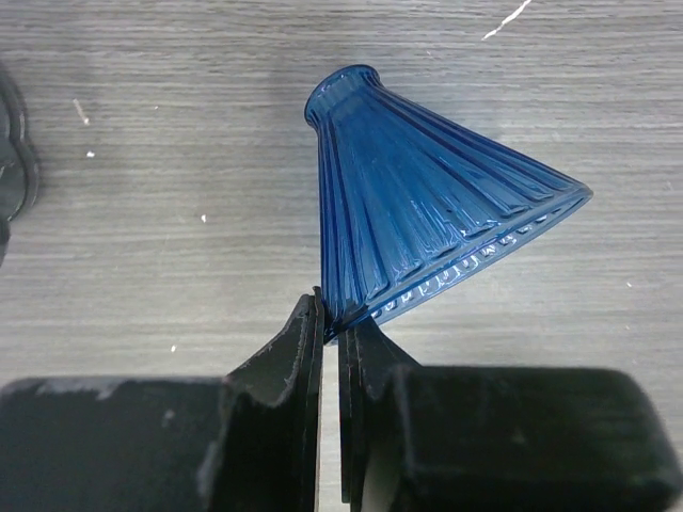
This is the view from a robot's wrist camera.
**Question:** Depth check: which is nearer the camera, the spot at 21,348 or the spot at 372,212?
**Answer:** The spot at 372,212.

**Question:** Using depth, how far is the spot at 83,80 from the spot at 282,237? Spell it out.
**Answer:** Eleven centimetres.

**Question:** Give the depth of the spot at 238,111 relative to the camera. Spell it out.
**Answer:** Eighteen centimetres.

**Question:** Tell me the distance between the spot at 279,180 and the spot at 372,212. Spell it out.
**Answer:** Nine centimetres.

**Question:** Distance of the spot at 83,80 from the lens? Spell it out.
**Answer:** Seventeen centimetres.

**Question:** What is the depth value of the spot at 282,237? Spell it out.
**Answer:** Twenty centimetres.

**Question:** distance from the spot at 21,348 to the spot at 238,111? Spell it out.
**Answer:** Seventeen centimetres.

